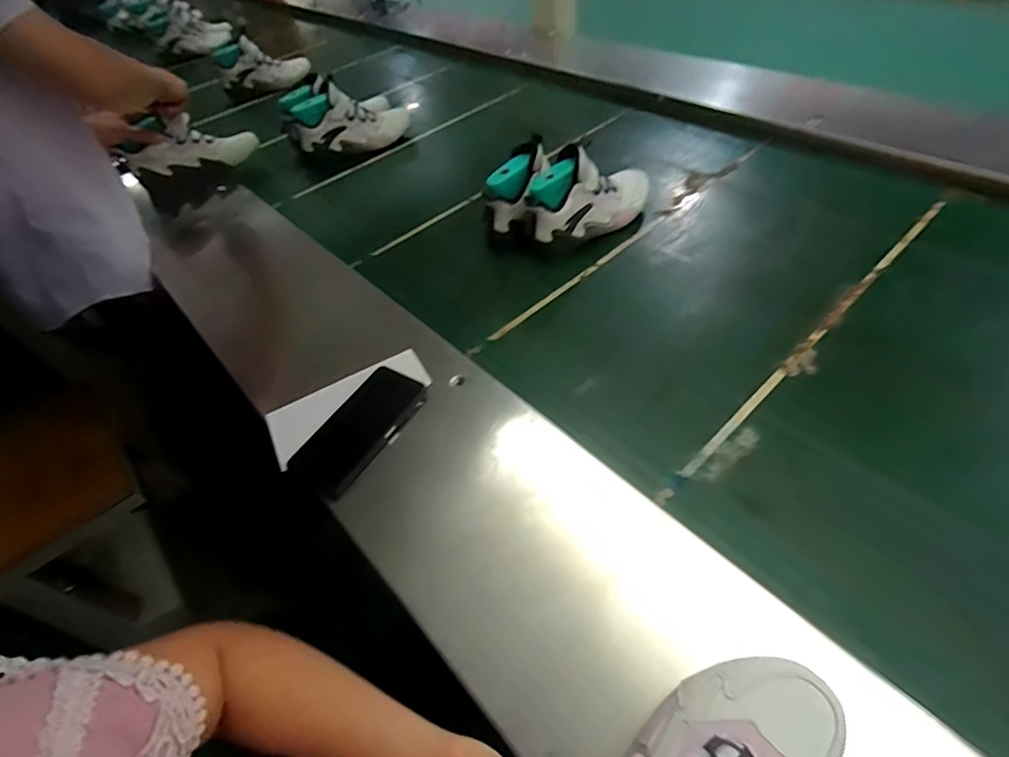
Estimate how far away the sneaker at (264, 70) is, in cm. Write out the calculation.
Edges: (222, 84), (309, 60)
True size parallel to the image plane: about 27.5 cm
Size in the image = sqrt((309 - 222)^2 + (84 - 60)^2) = 90 px
Focal length: about 510 px
Distance = focal length * true size / size in the image = 510 * 27.5 / 90 = 155.8 cm
